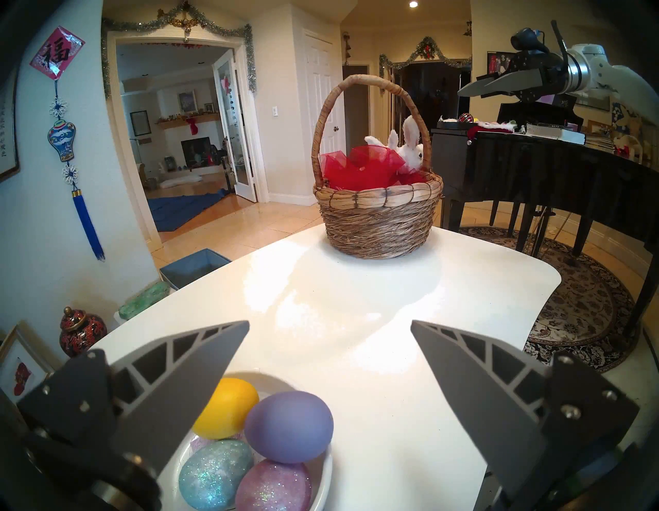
What's the z-distance of the surface at (247,34) from the camera?
(A) 3.68 metres
(B) 2.50 metres
(C) 1.70 metres
(D) 1.15 metres
=> (B) 2.50 metres
Find the distance between the surface at (192,60) and the surface at (490,214).
(A) 4.79 metres
(B) 0.72 metres
(C) 2.54 metres
(D) 1.35 metres
=> (A) 4.79 metres
Can you measure the surface at (389,222) to the surface at (153,110)?
(A) 6.08 metres
(B) 3.63 metres
(C) 10.17 metres
=> (A) 6.08 metres
Distance from the surface at (479,45) to the surface at (216,184)?
(A) 2.62 metres
(B) 4.45 metres
(C) 7.57 metres
=> (B) 4.45 metres
